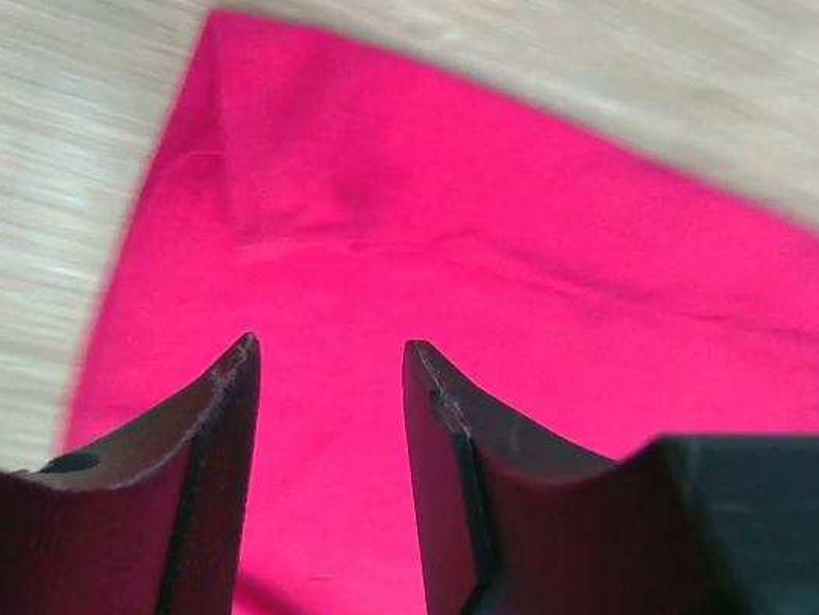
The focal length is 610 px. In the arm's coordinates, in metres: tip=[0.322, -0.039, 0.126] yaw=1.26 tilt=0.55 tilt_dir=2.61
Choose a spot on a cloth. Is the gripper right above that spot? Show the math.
Cloth: pixel (345, 201)
Spot straight below the gripper: (303, 231)
Offset right in the image ≈ 0.018 m
Offset up in the image ≈ 0.013 m
Image right, in the arm's axes = (cos(yaw), sin(yaw)) = (cos(1.26), sin(1.26)) = (0.306, 0.952)
Image up, in the arm's axes = (-sin(yaw), cos(yaw)) = (-0.952, 0.306)
Move = offset right · image right + offset up · image up = 0.018 · (0.306, 0.952) + 0.013 · (-0.952, 0.306) = (-0.007, 0.021) m
Goal = tip + move = (0.322, -0.039) + (-0.007, 0.021) = (0.315, -0.018) m
Distance to move = √((-0.007)² + 0.021²) = 0.022 m
Lined up (within 0.02 m)? 0.022 ≥ 0.02, so no
